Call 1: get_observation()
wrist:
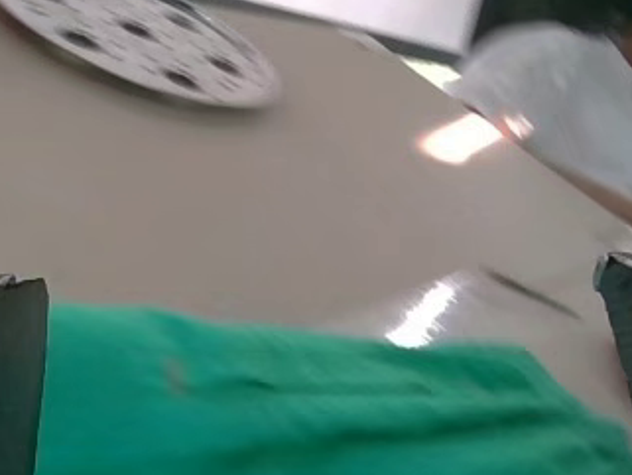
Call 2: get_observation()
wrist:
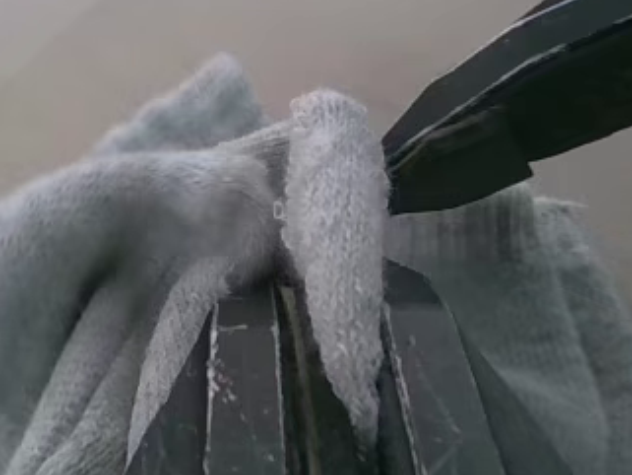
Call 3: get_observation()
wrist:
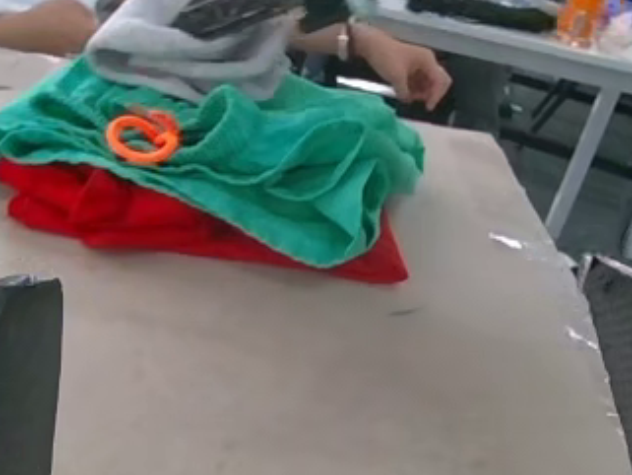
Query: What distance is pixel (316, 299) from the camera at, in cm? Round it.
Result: approx. 39 cm
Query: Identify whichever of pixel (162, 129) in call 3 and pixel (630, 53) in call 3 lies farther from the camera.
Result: pixel (630, 53) in call 3
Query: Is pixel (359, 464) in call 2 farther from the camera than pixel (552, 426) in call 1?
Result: no
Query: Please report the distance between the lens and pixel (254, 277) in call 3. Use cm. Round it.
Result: approx. 39 cm
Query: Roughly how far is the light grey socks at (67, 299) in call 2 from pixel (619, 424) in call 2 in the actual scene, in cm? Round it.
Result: approx. 9 cm
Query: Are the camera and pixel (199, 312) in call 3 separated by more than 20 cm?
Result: yes
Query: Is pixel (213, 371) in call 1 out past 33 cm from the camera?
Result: no
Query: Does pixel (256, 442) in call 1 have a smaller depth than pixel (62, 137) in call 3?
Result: yes
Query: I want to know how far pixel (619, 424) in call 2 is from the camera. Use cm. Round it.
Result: approx. 13 cm
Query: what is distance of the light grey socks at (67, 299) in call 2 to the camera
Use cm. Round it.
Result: approx. 10 cm
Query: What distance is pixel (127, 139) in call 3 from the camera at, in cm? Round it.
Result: approx. 40 cm
